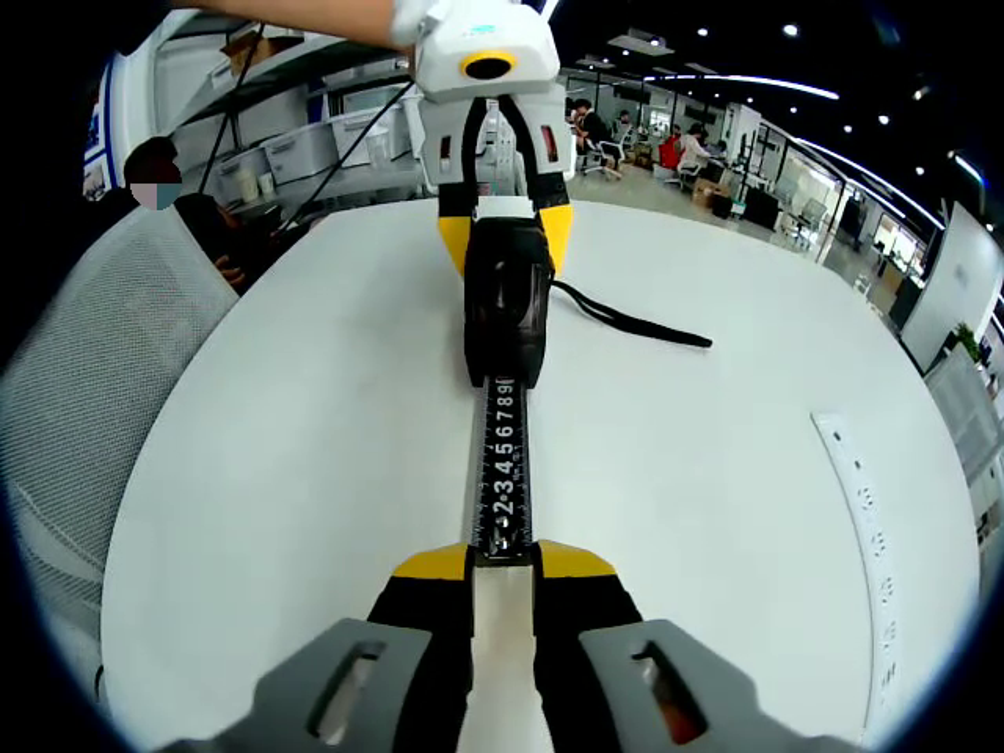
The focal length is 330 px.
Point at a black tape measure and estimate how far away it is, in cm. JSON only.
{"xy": [504, 529], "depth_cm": 12.2}
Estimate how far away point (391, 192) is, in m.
0.94
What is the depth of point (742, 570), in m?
0.12
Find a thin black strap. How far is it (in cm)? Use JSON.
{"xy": [612, 317], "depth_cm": 24.8}
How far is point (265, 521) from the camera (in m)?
0.13
